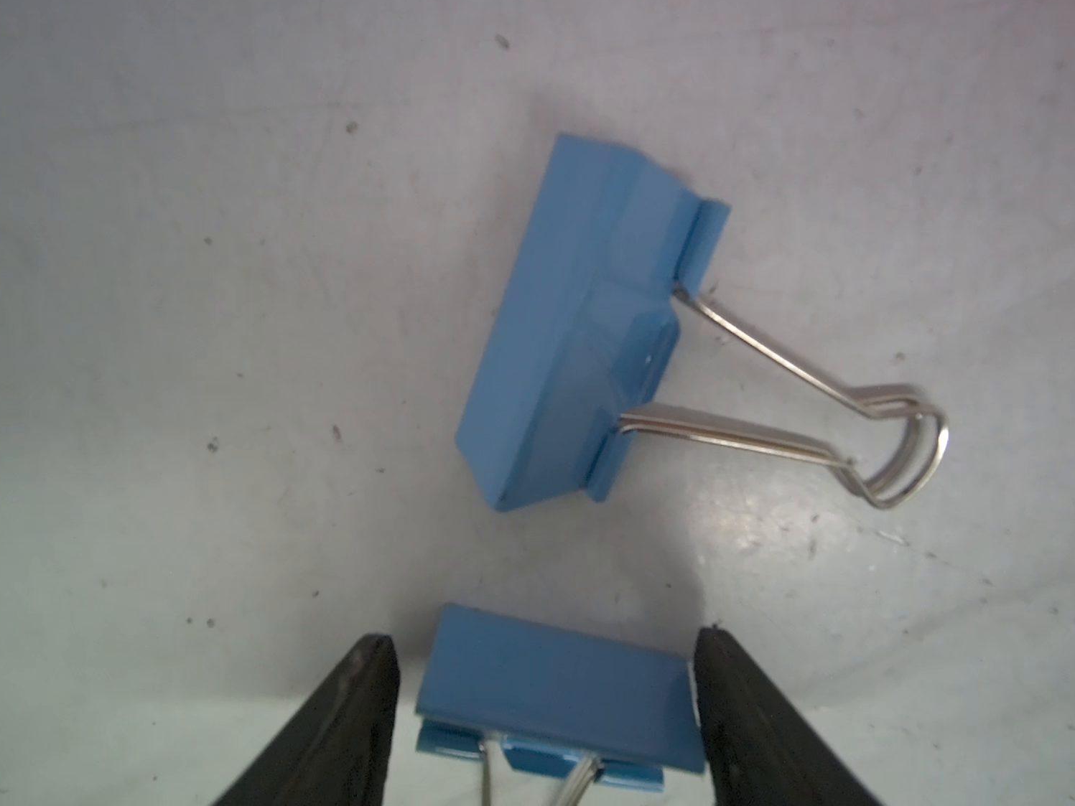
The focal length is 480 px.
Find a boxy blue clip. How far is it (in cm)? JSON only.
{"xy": [556, 682], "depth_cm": 8.8}
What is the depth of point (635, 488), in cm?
8.9
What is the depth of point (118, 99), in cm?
7.6
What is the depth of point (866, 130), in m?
0.074
